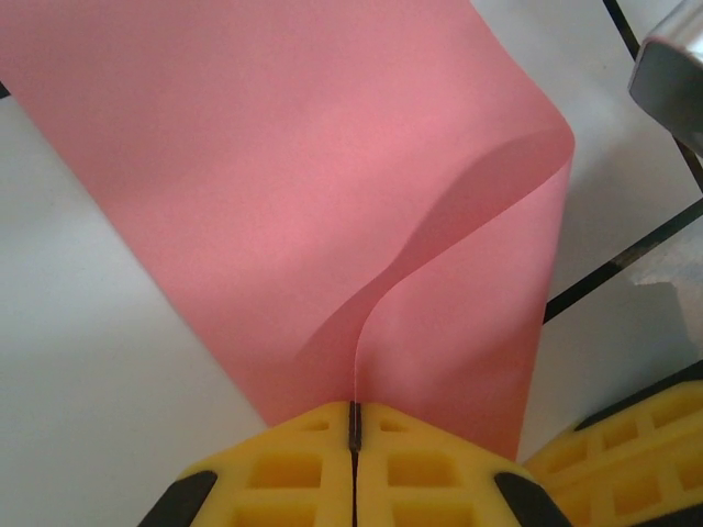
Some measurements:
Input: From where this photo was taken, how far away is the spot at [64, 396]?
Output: It's about 85 mm away.
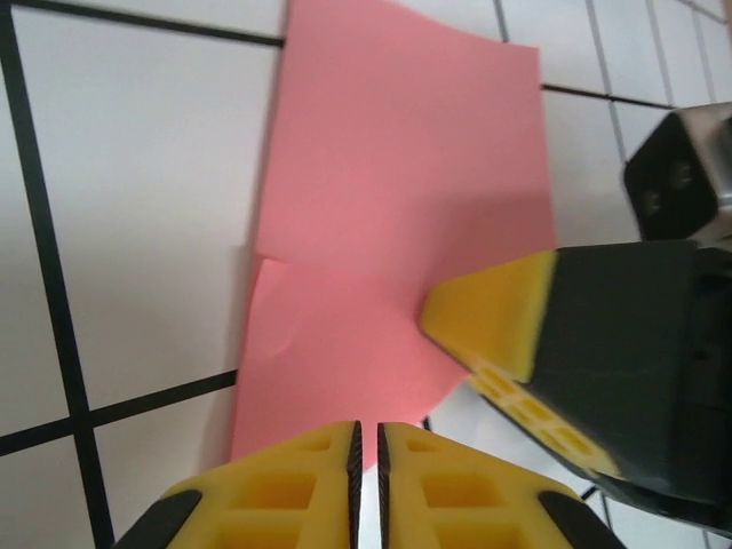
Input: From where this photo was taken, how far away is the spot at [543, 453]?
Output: It's about 196 mm away.
